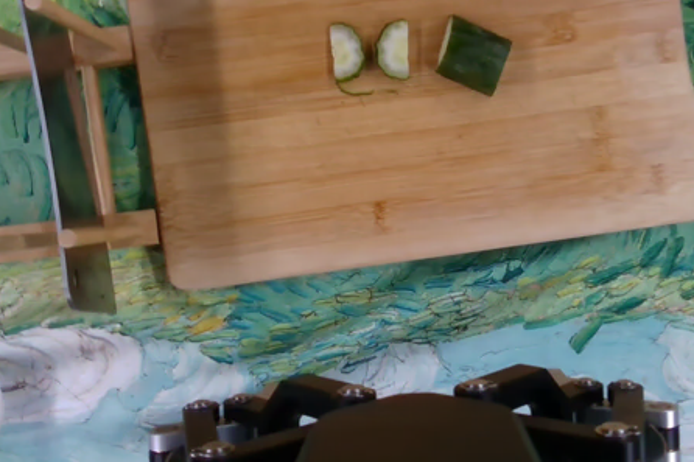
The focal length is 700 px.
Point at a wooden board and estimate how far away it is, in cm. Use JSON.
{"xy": [316, 181], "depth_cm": 43.0}
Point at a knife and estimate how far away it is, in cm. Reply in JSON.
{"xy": [89, 285], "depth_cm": 37.5}
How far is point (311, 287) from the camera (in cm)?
44.6
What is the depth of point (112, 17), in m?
0.440
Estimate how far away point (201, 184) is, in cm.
42.9
